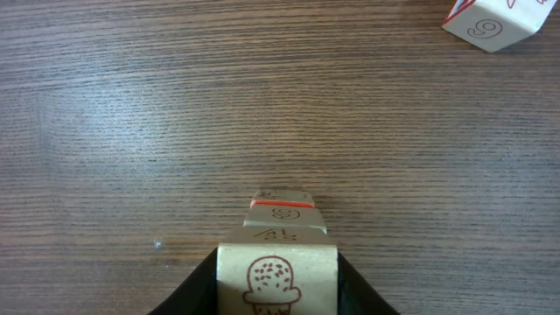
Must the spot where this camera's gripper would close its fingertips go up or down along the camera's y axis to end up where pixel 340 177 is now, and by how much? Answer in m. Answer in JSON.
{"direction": "up", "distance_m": 0.023}

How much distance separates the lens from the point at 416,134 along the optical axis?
0.157 metres

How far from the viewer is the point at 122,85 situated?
0.162 meters

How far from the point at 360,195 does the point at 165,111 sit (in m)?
0.121

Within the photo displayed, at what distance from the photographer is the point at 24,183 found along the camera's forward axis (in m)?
0.168

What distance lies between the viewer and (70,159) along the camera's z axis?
0.166m

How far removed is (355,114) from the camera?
0.158 metres

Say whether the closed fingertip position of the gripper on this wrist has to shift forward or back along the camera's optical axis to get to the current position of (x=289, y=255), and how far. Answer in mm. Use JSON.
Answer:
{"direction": "back", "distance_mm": 23}

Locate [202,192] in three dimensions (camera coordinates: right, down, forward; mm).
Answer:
(-43, 21, 164)

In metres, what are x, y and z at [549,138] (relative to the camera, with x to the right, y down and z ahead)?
(0.149, -0.010, 0.154)

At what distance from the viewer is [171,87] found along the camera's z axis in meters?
0.161

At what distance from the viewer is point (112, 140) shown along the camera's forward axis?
164 mm

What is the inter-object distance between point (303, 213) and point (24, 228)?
0.173m

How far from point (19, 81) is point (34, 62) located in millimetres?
15

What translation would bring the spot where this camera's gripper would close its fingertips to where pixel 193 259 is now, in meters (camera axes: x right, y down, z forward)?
(-0.049, 0.026, 0.072)

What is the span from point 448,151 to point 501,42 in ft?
0.193

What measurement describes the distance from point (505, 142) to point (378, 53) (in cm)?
8.6

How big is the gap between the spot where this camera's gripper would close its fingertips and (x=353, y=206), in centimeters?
7.9

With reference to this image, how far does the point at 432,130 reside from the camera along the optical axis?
6.16 inches

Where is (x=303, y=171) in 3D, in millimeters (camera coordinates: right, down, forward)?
(15, 9, 161)

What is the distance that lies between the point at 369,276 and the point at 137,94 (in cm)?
17.0

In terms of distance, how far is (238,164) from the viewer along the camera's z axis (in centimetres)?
16.2
